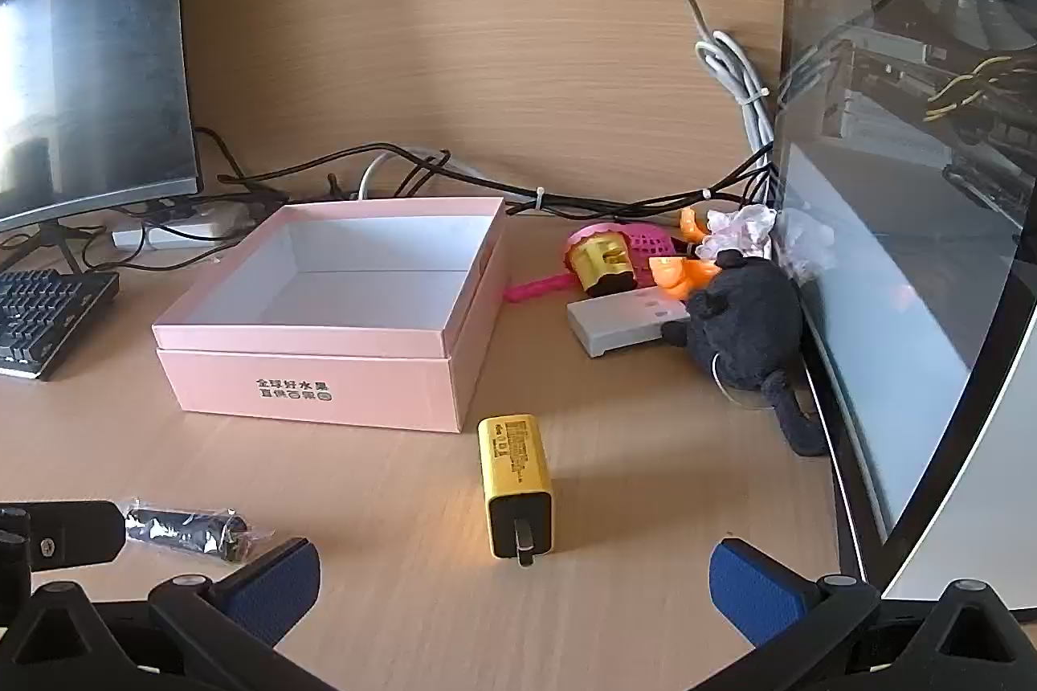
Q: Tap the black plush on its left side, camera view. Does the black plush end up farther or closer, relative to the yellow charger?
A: farther
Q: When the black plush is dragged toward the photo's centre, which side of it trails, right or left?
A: right
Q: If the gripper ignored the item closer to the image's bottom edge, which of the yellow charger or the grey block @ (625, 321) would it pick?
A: the grey block
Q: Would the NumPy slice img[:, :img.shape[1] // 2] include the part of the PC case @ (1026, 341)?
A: no
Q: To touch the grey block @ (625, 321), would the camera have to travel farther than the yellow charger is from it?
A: yes
